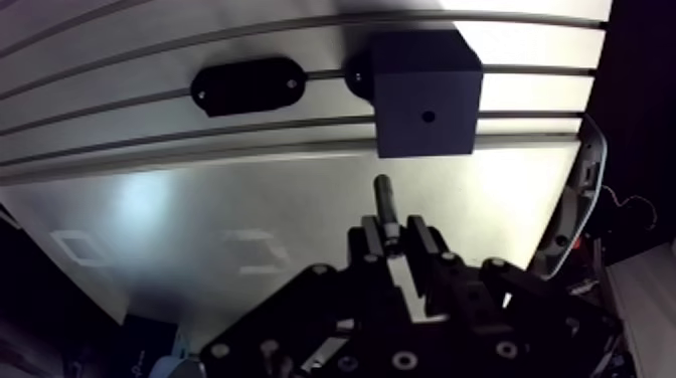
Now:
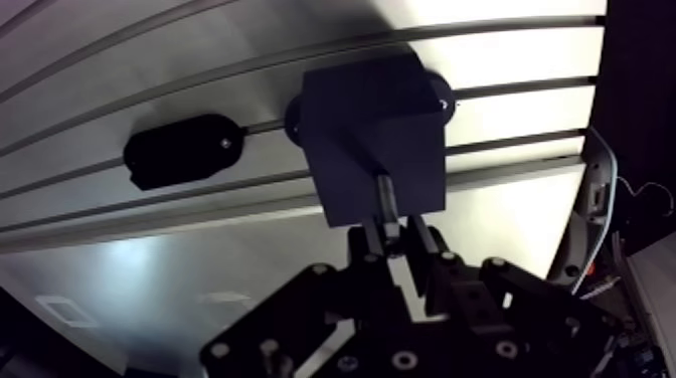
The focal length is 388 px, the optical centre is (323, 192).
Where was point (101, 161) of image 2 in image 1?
[166, 90]
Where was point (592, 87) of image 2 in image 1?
[591, 79]
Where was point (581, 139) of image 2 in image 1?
[579, 121]
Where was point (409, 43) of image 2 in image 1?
[454, 22]
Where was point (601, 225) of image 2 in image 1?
[589, 199]
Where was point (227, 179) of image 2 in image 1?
[283, 118]
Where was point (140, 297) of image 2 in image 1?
[165, 232]
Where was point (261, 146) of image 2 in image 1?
[319, 91]
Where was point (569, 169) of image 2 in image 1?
[566, 144]
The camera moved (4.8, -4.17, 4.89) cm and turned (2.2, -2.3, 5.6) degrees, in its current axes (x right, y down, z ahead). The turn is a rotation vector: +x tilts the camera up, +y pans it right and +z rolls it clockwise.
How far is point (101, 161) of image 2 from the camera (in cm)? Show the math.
Match in image 1: (166, 90)
Lens distortion: too large to triangulate
Depth by eye ≈ 29.7 cm
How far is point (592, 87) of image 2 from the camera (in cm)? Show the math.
Match in image 1: (591, 79)
Lens distortion: too large to triangulate
Depth by eye ≈ 23.7 cm
